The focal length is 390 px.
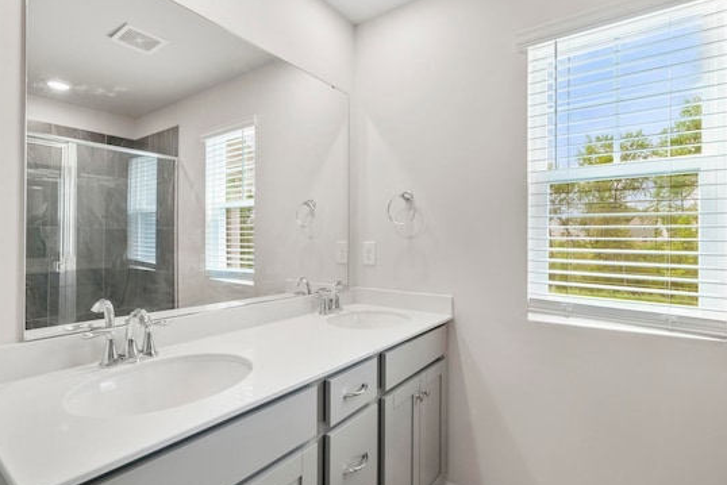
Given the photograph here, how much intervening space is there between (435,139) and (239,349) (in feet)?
4.31

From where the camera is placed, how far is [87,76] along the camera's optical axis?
1.19 m

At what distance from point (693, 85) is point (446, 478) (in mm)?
1888

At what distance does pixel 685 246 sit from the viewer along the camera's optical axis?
1416 mm

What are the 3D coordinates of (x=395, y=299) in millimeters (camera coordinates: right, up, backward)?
(163, -299, -2044)

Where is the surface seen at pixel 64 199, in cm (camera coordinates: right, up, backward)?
(-88, 13, -111)

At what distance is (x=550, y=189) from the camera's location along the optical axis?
66.6 inches

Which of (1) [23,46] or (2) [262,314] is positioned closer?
(1) [23,46]

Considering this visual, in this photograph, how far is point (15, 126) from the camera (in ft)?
3.34

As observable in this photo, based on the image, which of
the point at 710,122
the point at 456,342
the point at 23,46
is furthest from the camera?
the point at 456,342

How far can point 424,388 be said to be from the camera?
5.43 ft

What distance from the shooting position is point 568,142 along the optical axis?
165 cm

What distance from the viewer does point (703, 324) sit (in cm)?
138

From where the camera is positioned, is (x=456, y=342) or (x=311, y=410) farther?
(x=456, y=342)

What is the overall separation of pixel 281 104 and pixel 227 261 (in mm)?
785

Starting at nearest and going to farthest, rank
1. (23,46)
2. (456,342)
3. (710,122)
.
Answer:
1. (23,46)
2. (710,122)
3. (456,342)

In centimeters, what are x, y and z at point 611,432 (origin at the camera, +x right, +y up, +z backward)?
(94, -72, -150)

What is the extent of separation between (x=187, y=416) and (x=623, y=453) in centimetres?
156

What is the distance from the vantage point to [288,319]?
181cm

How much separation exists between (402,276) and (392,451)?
0.85 m

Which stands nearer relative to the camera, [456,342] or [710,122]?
[710,122]

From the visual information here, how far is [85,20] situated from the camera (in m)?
1.17

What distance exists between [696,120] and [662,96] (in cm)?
14
